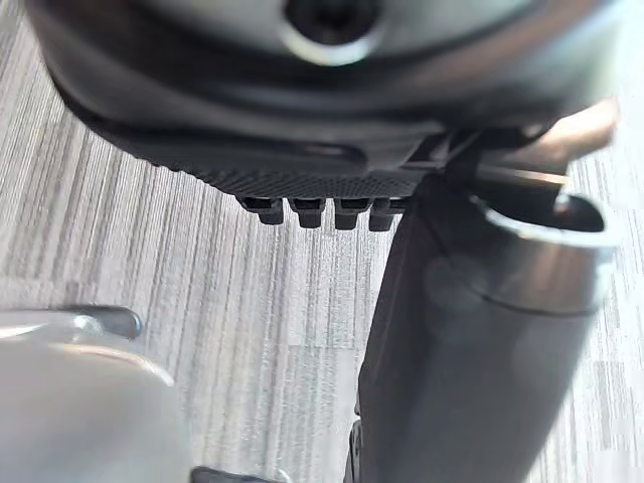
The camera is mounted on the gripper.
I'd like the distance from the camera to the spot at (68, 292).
Somewhere near 469mm.

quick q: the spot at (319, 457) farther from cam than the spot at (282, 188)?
Yes

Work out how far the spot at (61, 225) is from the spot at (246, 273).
Somewhere around 296mm.

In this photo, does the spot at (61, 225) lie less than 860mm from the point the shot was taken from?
Yes

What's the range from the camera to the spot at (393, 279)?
It's roughly 56mm from the lens.

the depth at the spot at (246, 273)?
It's 547mm away.

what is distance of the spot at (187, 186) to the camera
Its depth is about 539mm.

